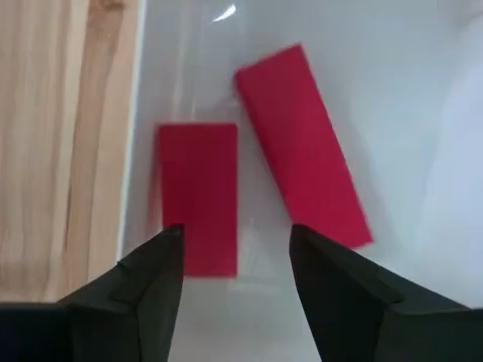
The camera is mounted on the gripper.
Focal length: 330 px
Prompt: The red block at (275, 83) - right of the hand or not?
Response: yes

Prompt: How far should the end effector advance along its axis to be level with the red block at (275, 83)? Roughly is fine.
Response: approximately 0.04 m

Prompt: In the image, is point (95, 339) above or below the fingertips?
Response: below

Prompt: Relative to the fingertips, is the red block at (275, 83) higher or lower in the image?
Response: higher

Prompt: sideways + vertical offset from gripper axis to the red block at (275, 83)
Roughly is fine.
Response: 0.01 m to the right and 0.05 m up

